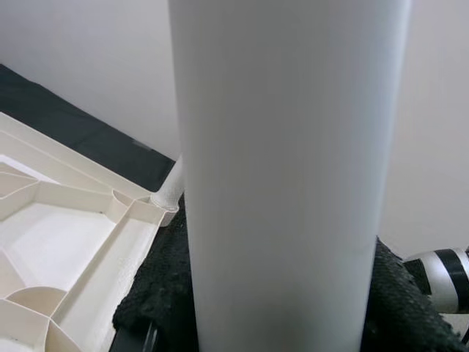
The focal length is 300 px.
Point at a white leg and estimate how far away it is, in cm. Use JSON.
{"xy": [287, 84], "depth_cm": 5.4}
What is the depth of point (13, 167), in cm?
43.1
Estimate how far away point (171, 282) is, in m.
0.060
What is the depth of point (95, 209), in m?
0.464
